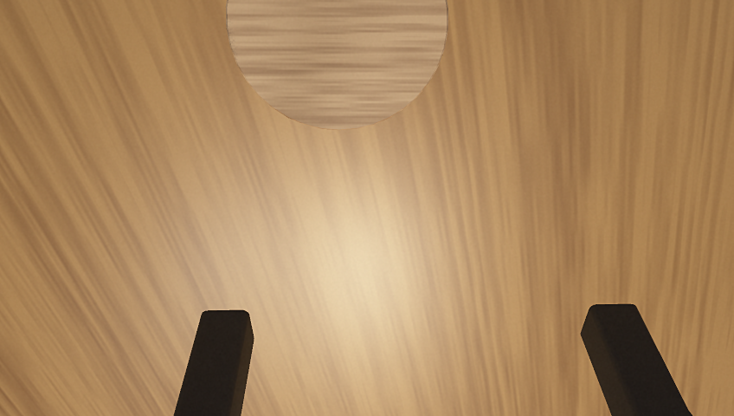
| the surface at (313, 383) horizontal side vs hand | left |
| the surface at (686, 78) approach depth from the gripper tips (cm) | 8 |
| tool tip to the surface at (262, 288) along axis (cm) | 7 |
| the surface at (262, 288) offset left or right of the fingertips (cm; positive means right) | -5 |
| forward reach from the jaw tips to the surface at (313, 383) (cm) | 6 |
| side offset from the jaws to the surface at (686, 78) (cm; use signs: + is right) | 8 |
